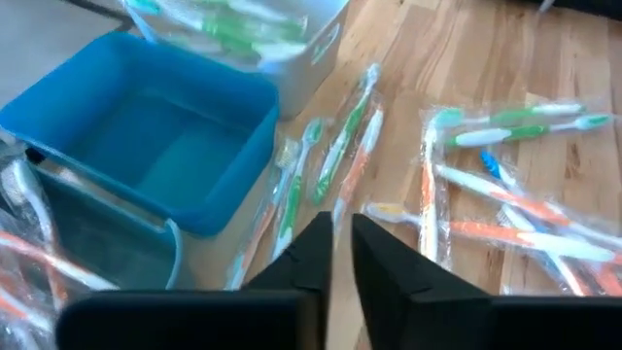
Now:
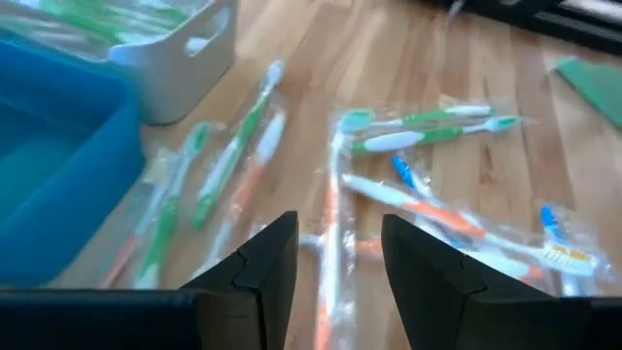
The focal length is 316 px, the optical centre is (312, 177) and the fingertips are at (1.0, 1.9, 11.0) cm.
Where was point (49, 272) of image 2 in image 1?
[220, 227]
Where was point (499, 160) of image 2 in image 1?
[587, 157]
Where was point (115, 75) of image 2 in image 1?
[268, 84]
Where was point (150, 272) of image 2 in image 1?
[287, 233]
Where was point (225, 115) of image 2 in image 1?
[333, 111]
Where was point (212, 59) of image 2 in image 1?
[323, 65]
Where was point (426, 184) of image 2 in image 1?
[512, 176]
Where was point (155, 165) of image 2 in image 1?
[282, 152]
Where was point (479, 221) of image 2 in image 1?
[564, 211]
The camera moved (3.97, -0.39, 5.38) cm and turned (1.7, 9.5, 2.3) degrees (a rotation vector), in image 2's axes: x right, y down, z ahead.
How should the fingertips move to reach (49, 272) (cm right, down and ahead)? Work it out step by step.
In image 1: (220, 227)
Lens distortion: small
Corrected for the turn = (220, 227) rotated by (-1.7, -9.5, -2.3) degrees = (162, 245)
Shift in x = 162 - 49 = 113 px
Pixels from centre = 162 - 312 = -150 px
Depth = (focal length * move right - pixels from centre * move ahead) / shift = (316 * 3.97 - (-150) * 5.38) / 113 = (1254.52 - (-807)) / 113 = 2061.52 / 113 = 18.2 cm
Right of the camera ≈ -15.4 cm
Down from the camera ≈ 5.6 cm
Offset = (right, down, depth) - fingertips = (-15.4, 5.6, 18.2) - (1.0, 1.9, 11.0) = (-16.4, 3.7, 7.2) cm
Would closing now pinch that exact spot? no
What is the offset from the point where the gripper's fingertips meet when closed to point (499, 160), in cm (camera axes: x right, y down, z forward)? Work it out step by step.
In image 1: (587, 157)
Lens distortion: small
Corrected for the turn = (587, 157) rotated by (-1.7, -9.5, -2.3) degrees = (505, 159)
Shift in x = 505 - 499 = 6 px, too small to triangulate
Estimated depth ≈ 29.5 cm
Right of the camera = (x - centre x) * depth / focal length = (499 - 312) * 29.5 / 316 = 17.5 cm
Down from the camera = (y - centre y) * depth / focal length = (160 - 177) * 29.5 / 316 = -1.6 cm
Offset = (right, down, depth) - fingertips = (17.5, -1.6, 29.5) - (1.0, 1.9, 11.0) = (16.5, -3.5, 18.5) cm
Would closing now pinch that exact spot? no
